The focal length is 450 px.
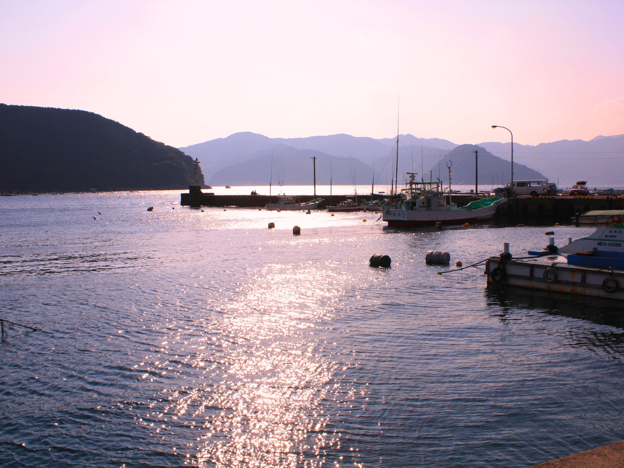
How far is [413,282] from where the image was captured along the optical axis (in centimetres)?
2719

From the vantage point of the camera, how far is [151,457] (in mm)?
9465

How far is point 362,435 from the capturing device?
994 cm

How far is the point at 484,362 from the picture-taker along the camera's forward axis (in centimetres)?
1394

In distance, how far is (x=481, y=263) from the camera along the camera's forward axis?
31101mm

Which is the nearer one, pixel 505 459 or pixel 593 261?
pixel 505 459

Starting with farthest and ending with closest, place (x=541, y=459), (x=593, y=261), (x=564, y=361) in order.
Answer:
(x=593, y=261) → (x=564, y=361) → (x=541, y=459)

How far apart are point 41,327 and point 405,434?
16.3 m

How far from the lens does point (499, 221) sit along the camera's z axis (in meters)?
68.2

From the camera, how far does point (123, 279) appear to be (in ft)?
98.0

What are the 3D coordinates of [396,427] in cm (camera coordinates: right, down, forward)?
(191, 440, 1022)

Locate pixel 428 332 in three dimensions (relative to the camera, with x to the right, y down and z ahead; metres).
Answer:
(4.42, 3.75, 17.09)

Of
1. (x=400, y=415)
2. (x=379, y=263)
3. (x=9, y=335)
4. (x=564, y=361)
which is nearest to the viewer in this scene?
(x=400, y=415)

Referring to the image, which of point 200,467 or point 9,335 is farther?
point 9,335

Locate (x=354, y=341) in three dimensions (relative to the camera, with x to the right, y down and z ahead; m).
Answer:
(1.52, 3.87, 16.26)

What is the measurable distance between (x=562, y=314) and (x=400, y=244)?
86.1ft

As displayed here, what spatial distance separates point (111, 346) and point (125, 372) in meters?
2.90

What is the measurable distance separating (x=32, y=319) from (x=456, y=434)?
19.1 meters

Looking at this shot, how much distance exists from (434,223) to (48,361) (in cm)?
5326

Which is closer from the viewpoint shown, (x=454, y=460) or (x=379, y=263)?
(x=454, y=460)

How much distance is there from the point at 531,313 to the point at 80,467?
18.1 m

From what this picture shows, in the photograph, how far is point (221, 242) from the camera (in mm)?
50409

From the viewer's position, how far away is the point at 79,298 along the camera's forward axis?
24.7 m
